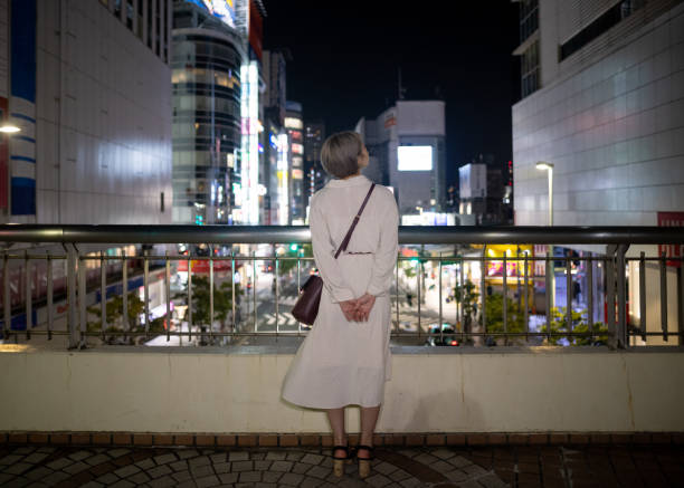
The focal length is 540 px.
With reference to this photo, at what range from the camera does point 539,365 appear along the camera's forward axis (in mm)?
4184

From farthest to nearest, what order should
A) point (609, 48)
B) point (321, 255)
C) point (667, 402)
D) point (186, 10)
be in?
point (186, 10)
point (609, 48)
point (667, 402)
point (321, 255)

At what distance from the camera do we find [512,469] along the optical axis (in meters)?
3.63

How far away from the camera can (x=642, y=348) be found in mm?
4359

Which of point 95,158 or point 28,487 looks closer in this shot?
point 28,487

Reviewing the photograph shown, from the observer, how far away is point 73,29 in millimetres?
31141

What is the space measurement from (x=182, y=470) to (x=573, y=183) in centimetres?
3373

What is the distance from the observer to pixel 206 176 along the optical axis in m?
69.2

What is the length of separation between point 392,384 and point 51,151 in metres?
30.1

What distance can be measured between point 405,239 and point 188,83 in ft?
233

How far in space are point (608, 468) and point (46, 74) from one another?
3174 centimetres

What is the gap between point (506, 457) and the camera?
383 centimetres

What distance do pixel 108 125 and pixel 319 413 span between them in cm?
3746

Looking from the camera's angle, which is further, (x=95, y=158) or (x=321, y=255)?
(x=95, y=158)

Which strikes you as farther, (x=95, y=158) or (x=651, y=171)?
(x=95, y=158)

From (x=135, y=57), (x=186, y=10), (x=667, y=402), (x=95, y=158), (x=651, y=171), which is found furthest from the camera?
(x=186, y=10)

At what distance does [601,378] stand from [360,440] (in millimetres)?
1986

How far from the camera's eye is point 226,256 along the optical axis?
421 cm

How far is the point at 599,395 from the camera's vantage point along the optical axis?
13.7ft

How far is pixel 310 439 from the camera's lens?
408 cm

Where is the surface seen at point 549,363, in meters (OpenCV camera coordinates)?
(1.59, 0.92, 4.18)

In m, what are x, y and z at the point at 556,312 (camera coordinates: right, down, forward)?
(7.55, 2.40, 19.20)

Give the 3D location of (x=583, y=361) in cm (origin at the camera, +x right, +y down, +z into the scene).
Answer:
(186, 90, 419)
